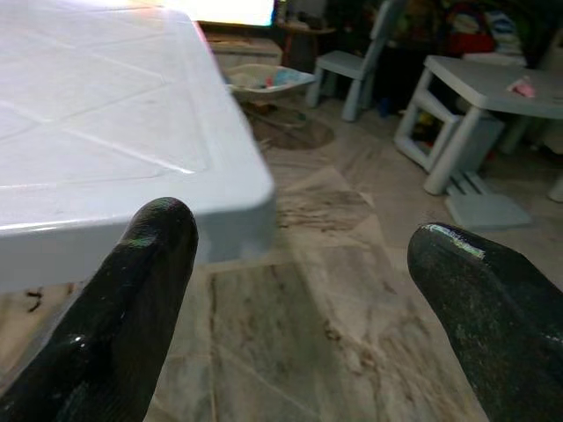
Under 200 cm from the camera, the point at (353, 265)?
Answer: yep
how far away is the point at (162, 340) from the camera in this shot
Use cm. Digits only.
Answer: 7.8
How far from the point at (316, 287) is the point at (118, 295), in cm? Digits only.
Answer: 106.4
